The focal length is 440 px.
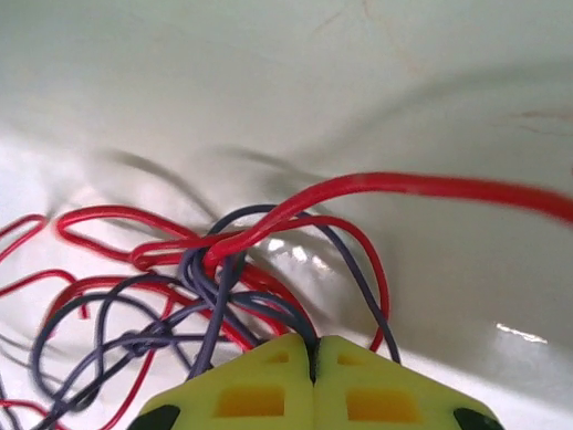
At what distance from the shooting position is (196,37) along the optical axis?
96mm

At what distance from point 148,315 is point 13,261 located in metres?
0.055

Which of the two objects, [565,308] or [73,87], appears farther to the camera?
[73,87]

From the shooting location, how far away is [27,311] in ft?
0.501

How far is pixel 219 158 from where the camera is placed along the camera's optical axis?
0.339ft

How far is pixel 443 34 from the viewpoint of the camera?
7.6 cm

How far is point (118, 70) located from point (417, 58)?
0.071 meters

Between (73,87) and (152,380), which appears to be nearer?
(73,87)

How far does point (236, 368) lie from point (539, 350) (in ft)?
0.204

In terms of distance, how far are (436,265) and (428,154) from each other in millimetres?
24

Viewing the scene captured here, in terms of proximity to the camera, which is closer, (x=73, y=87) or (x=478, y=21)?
(x=478, y=21)

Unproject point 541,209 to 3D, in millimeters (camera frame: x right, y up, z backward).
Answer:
(48, 1, -79)

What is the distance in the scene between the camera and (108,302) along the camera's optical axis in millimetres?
129

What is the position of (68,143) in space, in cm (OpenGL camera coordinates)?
(-5.9, 2.0, -12.1)

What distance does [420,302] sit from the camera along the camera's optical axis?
0.310 feet

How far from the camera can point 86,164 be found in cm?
12.0

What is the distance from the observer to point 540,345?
0.285 feet

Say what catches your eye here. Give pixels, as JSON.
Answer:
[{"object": "cables", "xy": [456, 188]}]
